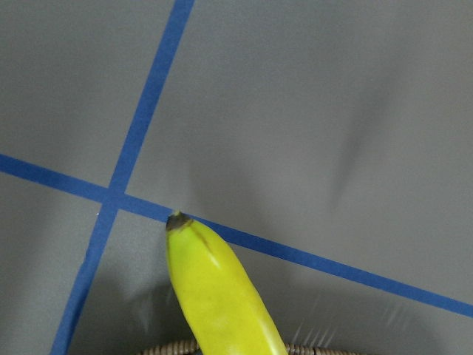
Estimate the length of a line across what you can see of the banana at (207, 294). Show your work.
Actual size: about 3.6 cm
Endpoints: (181, 308), (246, 275)
Size in the image = sqrt((246 - 181)^2 + (308 - 275)^2) = 73 px
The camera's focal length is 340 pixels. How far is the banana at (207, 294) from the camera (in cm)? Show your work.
Distance from the camera = focal length * actual size / size in the image = 340 * 3.6 / 73 = 16.8 cm
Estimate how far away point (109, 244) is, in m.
0.214
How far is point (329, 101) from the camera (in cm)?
22.1
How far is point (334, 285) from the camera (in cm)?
24.8
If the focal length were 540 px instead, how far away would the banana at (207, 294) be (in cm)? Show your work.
Distance from the camera = focal length * actual size / size in the image = 540 * 3.6 / 73 = 26.6 cm
